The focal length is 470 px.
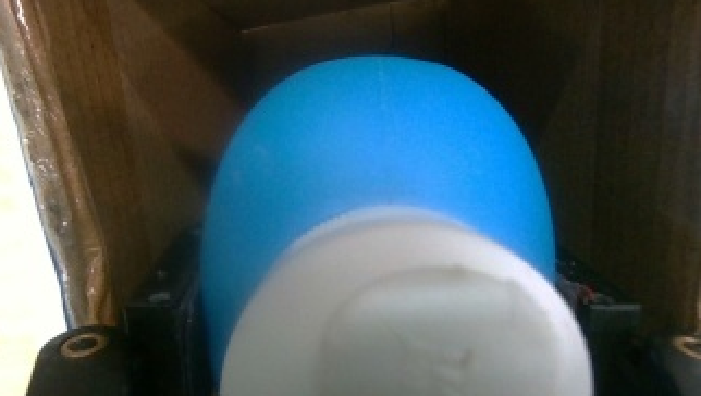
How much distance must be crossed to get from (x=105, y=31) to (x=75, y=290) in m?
0.049

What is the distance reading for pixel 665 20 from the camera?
0.075 meters

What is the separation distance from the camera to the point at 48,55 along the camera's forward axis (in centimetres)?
6.8

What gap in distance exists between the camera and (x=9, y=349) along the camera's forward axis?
263 mm

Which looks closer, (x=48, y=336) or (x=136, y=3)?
(x=136, y=3)

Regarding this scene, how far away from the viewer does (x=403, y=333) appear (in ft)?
0.171

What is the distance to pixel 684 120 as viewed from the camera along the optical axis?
0.236 ft

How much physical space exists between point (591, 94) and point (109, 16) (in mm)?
94

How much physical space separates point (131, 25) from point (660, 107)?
9.8 centimetres

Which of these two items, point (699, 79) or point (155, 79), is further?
point (155, 79)

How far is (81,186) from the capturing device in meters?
0.072

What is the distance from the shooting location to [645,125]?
3.17 inches

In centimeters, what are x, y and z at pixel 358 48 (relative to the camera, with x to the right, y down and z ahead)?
(0.3, -6.9, 22.6)

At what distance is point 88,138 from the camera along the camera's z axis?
0.249 ft

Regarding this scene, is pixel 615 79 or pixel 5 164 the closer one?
pixel 615 79

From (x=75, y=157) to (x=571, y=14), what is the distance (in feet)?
0.325

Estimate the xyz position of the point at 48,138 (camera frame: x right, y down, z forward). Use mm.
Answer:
(-45, -9, 67)

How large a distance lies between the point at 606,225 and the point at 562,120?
34 millimetres

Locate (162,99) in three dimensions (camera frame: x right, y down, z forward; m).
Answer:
(-0.042, -0.022, 0.104)

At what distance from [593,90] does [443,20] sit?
0.138m

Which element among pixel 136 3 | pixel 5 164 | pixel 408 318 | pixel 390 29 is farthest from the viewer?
pixel 5 164

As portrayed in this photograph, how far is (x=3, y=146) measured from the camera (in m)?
0.243

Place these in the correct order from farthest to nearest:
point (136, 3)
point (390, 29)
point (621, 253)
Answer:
1. point (390, 29)
2. point (136, 3)
3. point (621, 253)
